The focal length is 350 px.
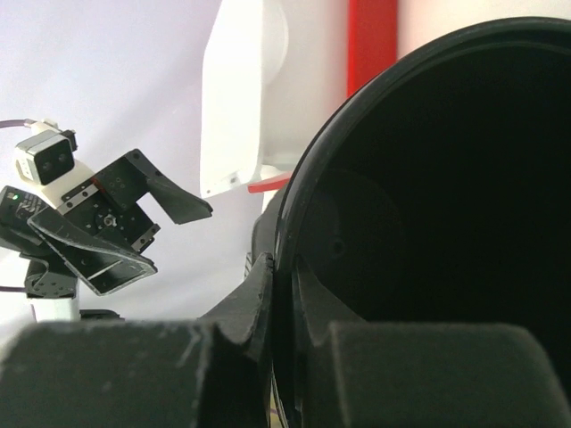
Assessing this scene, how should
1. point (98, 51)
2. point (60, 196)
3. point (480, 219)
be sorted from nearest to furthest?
point (480, 219)
point (60, 196)
point (98, 51)

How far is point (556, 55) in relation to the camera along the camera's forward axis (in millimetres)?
137

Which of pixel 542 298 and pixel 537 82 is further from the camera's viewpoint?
pixel 542 298

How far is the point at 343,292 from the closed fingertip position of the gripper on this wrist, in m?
0.077

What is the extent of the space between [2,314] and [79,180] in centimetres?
59.6

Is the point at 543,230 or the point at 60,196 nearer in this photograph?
the point at 543,230

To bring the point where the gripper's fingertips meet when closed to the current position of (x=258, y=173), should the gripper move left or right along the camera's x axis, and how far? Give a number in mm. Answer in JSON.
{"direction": "left", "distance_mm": 31}

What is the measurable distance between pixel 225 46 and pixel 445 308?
0.685 meters

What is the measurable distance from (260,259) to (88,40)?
84.3 centimetres

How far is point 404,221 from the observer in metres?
0.217

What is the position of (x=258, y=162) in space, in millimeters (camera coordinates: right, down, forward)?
(-31, -58, 377)

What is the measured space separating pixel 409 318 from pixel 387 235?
0.175 ft

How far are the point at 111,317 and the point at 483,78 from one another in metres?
0.721

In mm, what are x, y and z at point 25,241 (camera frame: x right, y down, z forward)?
(-298, 28, 392)

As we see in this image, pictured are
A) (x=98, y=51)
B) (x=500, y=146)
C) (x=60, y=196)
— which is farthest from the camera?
(x=98, y=51)

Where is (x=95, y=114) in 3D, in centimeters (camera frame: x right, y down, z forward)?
(-44.4, -23.6, 79.7)

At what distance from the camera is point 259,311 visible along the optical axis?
0.083 meters

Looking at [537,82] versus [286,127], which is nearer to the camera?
[537,82]

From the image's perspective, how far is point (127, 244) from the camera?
1.203 ft

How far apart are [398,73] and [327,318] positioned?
0.292ft

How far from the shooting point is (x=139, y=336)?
0.109ft

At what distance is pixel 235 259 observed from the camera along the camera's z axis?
3.492ft

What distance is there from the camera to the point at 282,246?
12.0 cm

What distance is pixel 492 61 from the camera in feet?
0.463

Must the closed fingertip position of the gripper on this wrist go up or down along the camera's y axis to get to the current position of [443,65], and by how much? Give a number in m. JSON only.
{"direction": "up", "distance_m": 0.080}

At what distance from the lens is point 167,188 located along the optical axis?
389 mm

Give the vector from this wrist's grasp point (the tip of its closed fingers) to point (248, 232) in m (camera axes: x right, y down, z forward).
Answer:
(-0.114, 0.030, 0.896)
